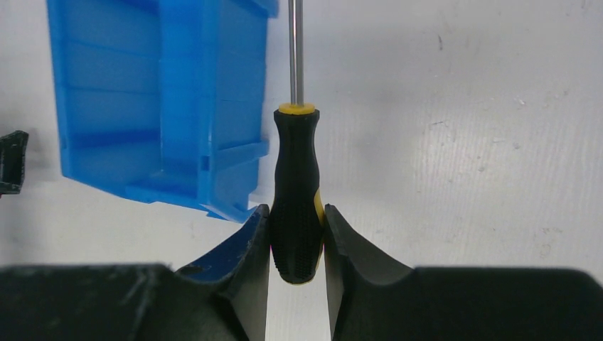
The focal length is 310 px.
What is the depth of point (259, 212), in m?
0.13
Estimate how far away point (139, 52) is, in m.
0.31
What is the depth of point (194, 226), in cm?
37.4
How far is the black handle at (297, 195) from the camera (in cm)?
12.7
